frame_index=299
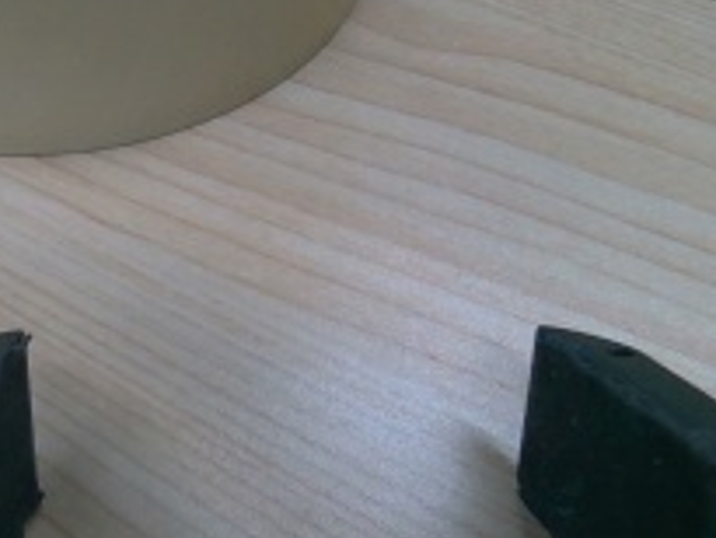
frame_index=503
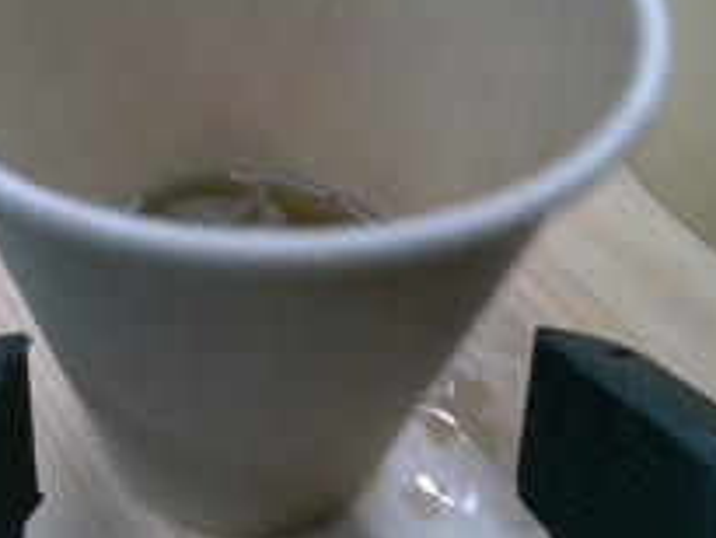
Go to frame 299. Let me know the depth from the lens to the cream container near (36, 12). about 0.107 meters
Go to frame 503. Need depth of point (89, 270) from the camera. about 0.058 meters
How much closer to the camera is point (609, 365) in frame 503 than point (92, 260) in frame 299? 0.028 meters
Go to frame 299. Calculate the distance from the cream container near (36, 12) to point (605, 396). about 0.091 meters
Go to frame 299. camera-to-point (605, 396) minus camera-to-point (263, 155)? about -0.057 meters
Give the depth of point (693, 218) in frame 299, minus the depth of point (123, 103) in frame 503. 0.032 meters
